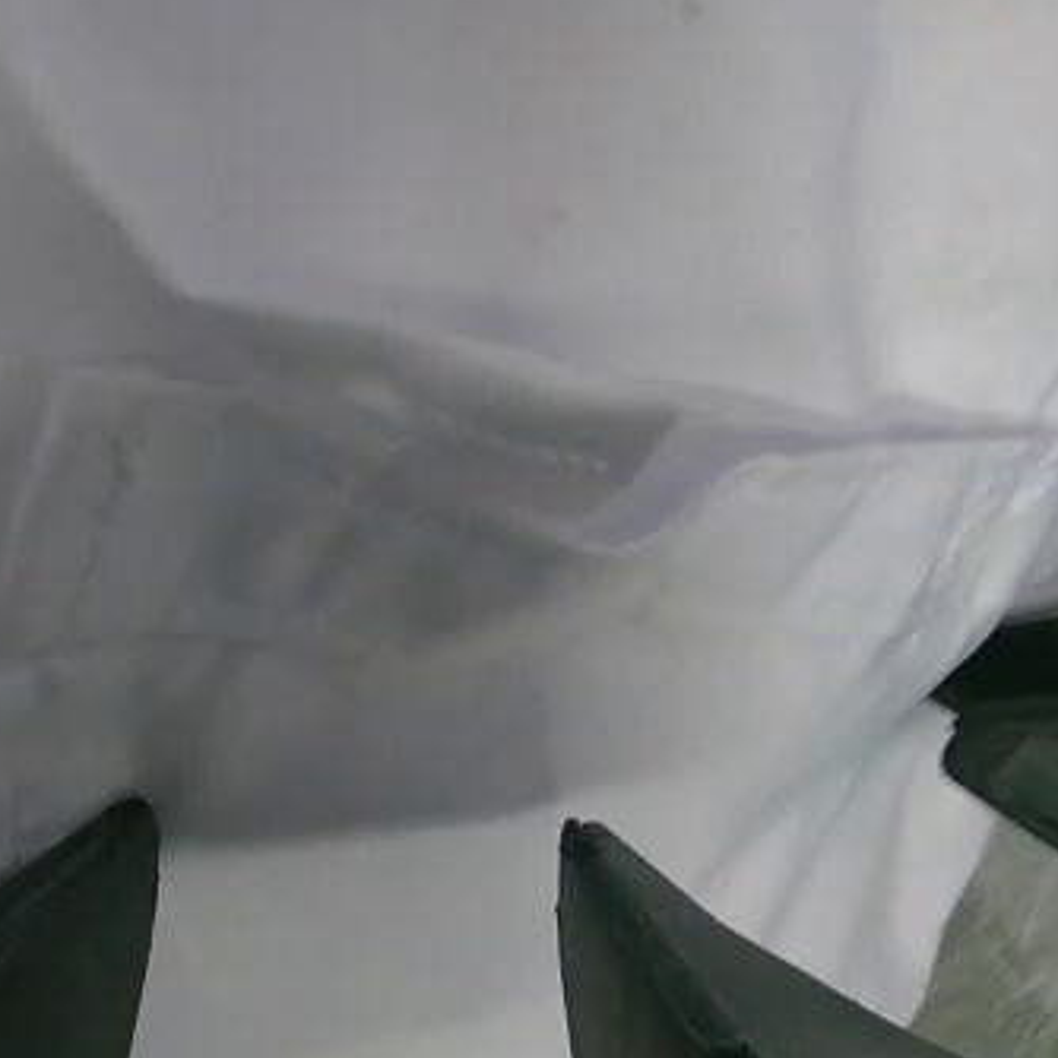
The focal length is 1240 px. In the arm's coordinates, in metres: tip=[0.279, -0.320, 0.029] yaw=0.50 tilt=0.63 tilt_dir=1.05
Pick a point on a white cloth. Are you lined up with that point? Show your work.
White cloth: at (388, 397)
Going straight down, the gripper lands at: (303, 785)
Error right in the image: about 0.011 m
Error up in the image: about 0.050 m
Image right, in the arm's axes = (cos(yaw), sin(yaw)) = (cos(0.50), sin(0.50)) = (0.878, 0.479)
Image up, in the arm's axes = (-sin(yaw), cos(yaw)) = (-0.479, 0.878)
Move = error right * image right + error up * image up = 0.011 * (0.878, 0.479) + 0.050 * (-0.479, 0.878) = (-0.014, 0.049) m
Target = tip + move = (0.279, -0.320) + (-0.014, 0.049) = (0.265, -0.271) m
Length of the move = sqrt((-0.014)^2 + 0.049^2) = 0.051 m
Lined up (within 0.02 m)? 0.051 >= 0.02, so no
